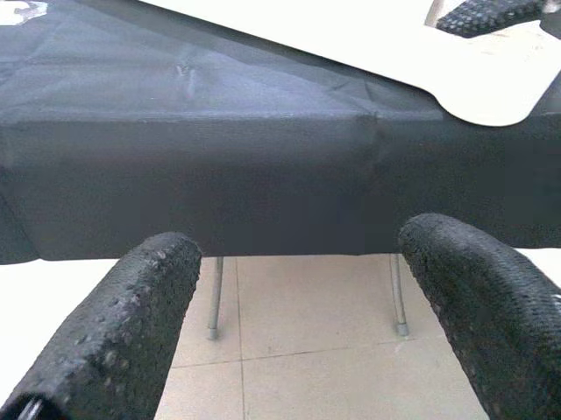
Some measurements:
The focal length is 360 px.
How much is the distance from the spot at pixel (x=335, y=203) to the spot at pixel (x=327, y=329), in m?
0.654 meters
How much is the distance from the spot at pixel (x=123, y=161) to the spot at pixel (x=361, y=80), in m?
0.187 meters
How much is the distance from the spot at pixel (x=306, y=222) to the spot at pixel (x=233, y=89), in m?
0.116 meters
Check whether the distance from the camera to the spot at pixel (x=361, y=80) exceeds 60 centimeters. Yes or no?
no
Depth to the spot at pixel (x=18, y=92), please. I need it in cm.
25.5 centimeters
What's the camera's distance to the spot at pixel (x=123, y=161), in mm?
247 millimeters
